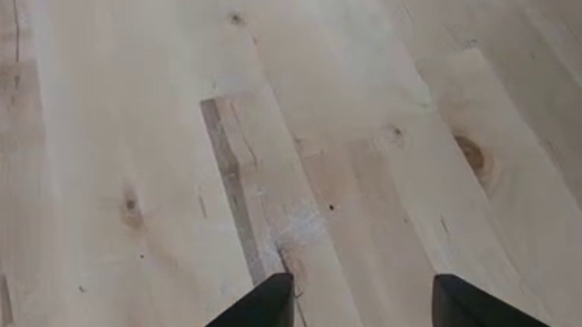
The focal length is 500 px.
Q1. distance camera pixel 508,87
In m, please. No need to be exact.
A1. 0.30

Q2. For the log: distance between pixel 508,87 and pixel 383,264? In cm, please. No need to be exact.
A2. 14

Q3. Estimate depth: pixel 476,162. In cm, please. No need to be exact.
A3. 27

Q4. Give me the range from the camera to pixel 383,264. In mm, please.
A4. 247

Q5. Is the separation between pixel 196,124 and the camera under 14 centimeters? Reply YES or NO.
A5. NO

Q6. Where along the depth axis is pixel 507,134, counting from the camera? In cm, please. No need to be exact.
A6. 28

